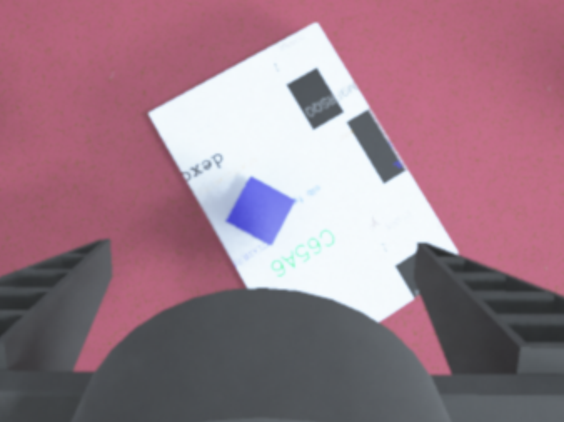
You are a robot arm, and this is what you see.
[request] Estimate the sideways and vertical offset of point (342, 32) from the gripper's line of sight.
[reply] 6.2 cm right, 4.8 cm up
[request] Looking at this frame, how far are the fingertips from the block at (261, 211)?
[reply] around 18.5 cm
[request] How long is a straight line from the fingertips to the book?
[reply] around 23.0 cm
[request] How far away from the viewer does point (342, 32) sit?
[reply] around 43.6 cm
